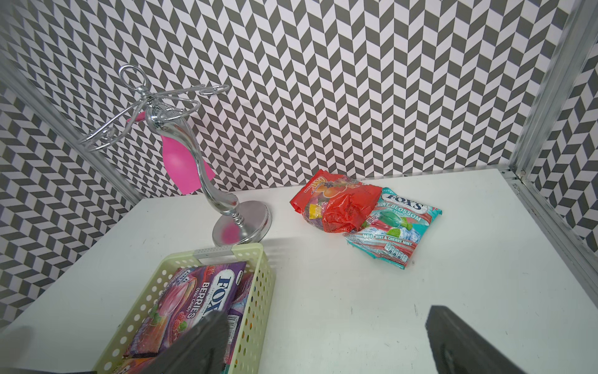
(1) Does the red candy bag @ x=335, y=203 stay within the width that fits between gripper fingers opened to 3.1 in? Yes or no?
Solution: No.
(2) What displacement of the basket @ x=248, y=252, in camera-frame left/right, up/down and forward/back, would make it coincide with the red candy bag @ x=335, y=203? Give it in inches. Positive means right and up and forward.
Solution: (6.3, 3.1, 2.7)
